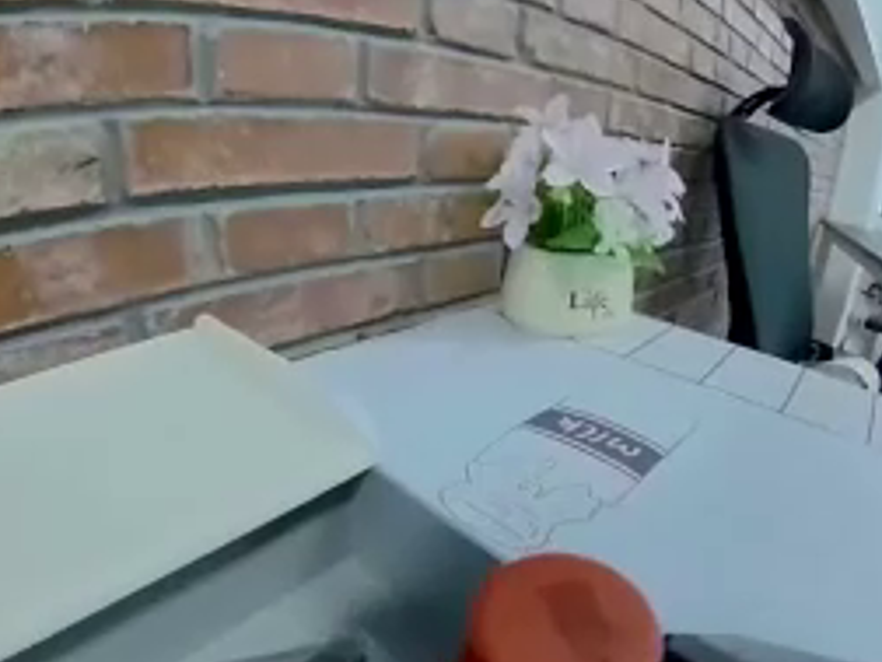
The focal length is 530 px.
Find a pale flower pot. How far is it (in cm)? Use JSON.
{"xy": [551, 295], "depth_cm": 46.4}
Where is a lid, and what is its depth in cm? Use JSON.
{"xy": [565, 649], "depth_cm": 8.3}
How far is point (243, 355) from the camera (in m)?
0.214
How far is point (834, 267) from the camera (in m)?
2.256
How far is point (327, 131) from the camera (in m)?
0.355
